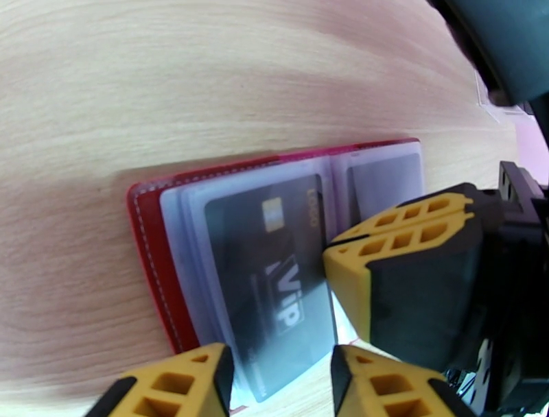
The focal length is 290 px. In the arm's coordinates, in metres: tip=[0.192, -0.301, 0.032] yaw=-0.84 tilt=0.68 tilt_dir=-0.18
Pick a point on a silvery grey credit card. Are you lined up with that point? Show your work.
Silvery grey credit card: at (267, 274)
Where the gripper would land if lowered straight down: (260, 338)
Gap right in the image ~ 0.004 m
Gap up in the image ~ 0.026 m
Image right, in the arm's axes = (cos(yaw), sin(yaw)) = (cos(-0.84), sin(-0.84)) = (0.667, -0.745)
Image up, in the arm's axes = (-sin(yaw), cos(yaw)) = (0.745, 0.667)
Move = gap right * image right + gap up * image up = 0.004 * (0.667, -0.745) + 0.026 * (0.745, 0.667) = (0.022, 0.014) m
Target = tip + move = (0.192, -0.301) + (0.022, 0.014) = (0.214, -0.287) m
Distance to move = sqrt(0.022**2 + 0.014**2) = 0.026 m
Lined up (within 0.02 m)? 0.026 >= 0.02, so no
